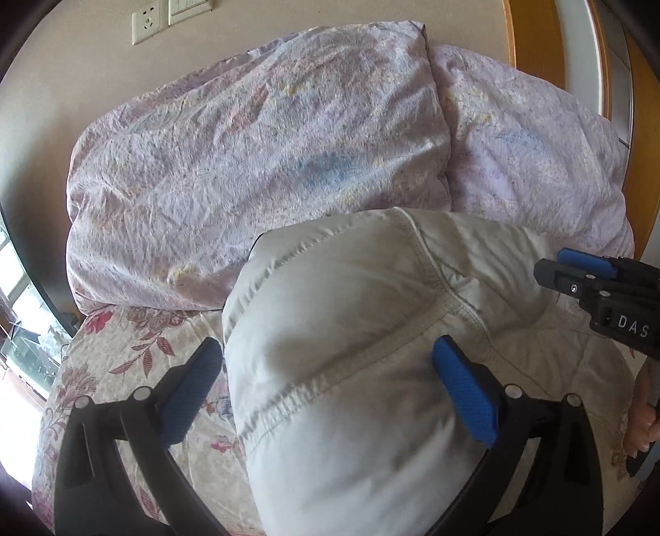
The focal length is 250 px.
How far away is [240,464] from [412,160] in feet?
1.052

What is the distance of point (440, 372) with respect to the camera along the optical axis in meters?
0.095

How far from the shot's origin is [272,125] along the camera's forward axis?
0.227 metres

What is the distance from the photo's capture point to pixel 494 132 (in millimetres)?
228

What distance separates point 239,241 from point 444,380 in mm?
227

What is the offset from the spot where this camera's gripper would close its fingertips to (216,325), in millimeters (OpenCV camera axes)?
(-128, 29, 133)

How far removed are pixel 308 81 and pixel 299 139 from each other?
68 millimetres

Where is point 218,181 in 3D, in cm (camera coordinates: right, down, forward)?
(-12.1, -9.6, 24.6)

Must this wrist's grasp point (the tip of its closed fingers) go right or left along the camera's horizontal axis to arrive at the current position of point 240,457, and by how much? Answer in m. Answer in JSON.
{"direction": "left", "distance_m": 0.072}

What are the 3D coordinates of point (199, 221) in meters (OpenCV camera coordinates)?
(-0.147, -0.054, 0.256)

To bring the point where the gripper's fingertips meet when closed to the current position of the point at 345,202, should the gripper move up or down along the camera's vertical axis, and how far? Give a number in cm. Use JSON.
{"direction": "up", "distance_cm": 9.6}

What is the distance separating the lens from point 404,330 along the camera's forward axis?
0.110 meters

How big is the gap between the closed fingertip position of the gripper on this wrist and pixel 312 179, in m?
0.170

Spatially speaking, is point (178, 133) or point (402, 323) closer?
point (402, 323)

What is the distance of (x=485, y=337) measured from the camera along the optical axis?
112 millimetres

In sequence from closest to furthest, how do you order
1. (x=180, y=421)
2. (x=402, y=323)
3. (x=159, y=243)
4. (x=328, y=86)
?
(x=180, y=421), (x=402, y=323), (x=328, y=86), (x=159, y=243)

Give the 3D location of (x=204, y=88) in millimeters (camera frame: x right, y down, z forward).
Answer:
(-151, -220, 221)

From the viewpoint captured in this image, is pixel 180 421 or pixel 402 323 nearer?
pixel 180 421

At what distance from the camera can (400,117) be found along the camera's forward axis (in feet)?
0.707

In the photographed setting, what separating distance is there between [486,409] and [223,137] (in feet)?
1.001

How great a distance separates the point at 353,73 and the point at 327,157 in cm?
10.7

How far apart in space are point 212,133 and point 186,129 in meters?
0.034

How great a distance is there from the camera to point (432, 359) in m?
0.102

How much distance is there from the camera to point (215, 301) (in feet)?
0.890

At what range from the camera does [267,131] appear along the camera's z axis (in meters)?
0.230

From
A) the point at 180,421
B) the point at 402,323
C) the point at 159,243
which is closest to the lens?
the point at 180,421

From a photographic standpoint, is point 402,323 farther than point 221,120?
No
